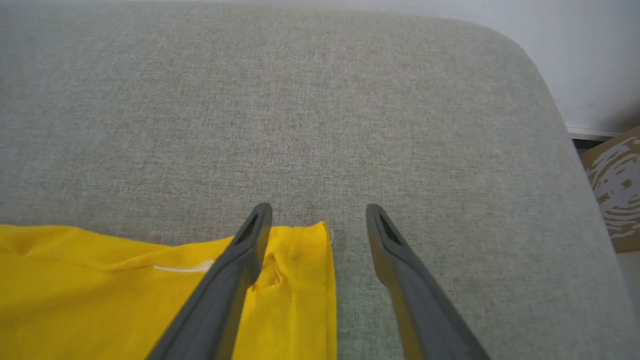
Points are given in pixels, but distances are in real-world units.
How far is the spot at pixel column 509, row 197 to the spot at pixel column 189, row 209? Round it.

Around 8 in

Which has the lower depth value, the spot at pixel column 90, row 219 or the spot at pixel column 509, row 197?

The spot at pixel column 90, row 219

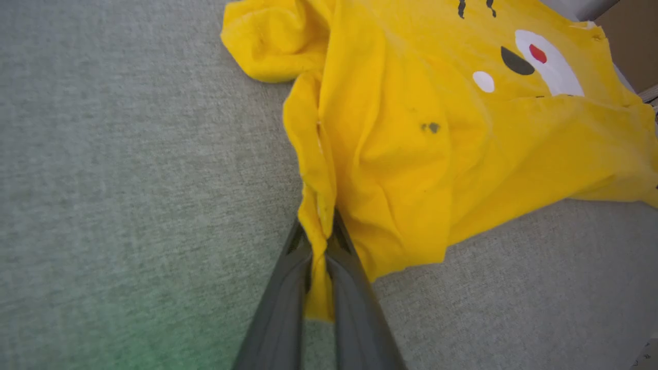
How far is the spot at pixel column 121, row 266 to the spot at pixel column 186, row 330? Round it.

Around 1 in

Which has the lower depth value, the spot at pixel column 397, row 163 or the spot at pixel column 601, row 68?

The spot at pixel column 397, row 163

